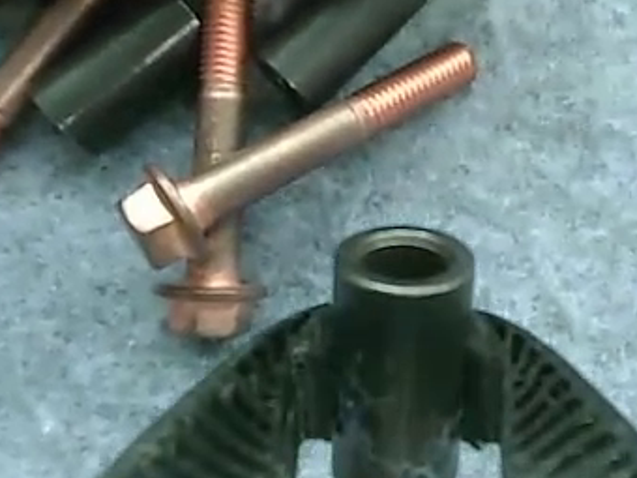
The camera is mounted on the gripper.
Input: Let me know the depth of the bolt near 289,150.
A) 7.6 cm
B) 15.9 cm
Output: B
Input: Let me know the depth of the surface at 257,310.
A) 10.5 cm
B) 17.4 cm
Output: B
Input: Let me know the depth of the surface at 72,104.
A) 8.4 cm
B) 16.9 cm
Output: B
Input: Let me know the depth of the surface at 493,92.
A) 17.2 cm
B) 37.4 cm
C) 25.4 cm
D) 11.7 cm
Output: A
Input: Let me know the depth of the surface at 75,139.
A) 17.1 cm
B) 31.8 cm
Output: A
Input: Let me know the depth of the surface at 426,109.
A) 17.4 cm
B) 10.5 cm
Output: A
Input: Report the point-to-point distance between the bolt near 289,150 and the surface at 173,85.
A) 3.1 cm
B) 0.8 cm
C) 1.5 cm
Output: A
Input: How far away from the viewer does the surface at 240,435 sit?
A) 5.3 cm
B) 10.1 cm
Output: B
